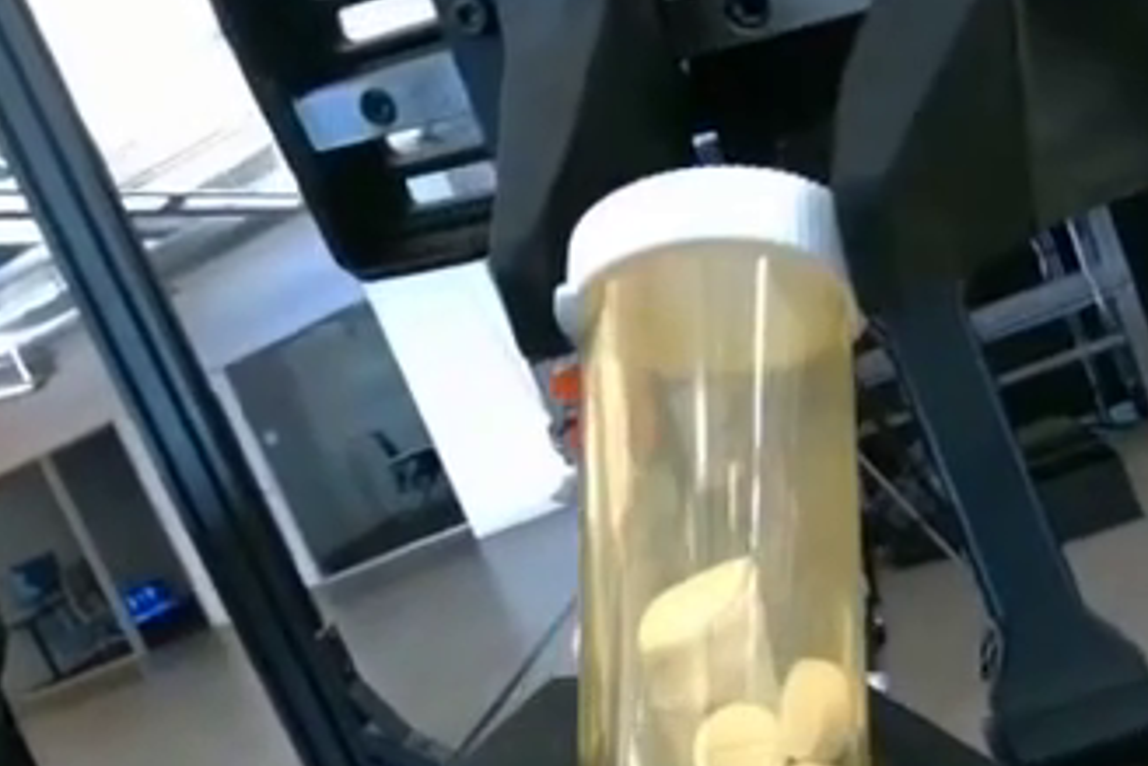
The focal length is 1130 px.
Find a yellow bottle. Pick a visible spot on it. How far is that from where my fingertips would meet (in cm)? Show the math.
Where the fingertips would meet: pixel (692, 714), depth ≈ 10.9 cm
Yellow bottle: pixel (726, 659), depth ≈ 8.9 cm
Forward = object depth - fingertip depth = 8.9 - 10.9 = -2.0 cm
Right of the fingertips ≈ 0.1 cm
Down from the fingertips ≈ -0.8 cm
Straight-line distance = √(forward² + right² + down²) = √((-2.0)² + 0.1² + (-0.8)²) = 2.2 cm
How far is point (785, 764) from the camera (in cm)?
8.7
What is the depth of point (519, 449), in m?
4.839
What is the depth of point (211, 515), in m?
0.589
